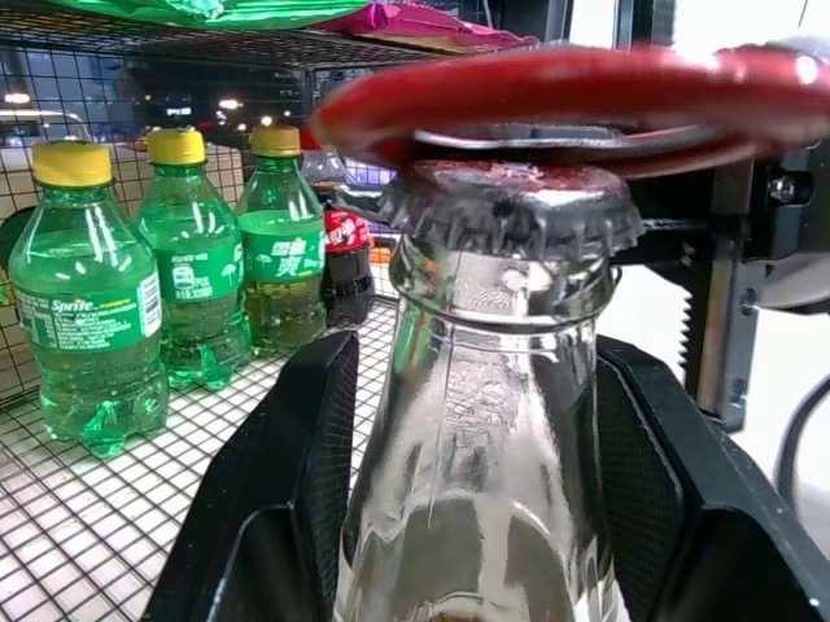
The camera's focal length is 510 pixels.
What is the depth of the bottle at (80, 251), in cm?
26.4
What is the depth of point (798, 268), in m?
0.133
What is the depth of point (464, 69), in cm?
5.4
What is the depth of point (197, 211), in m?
0.306
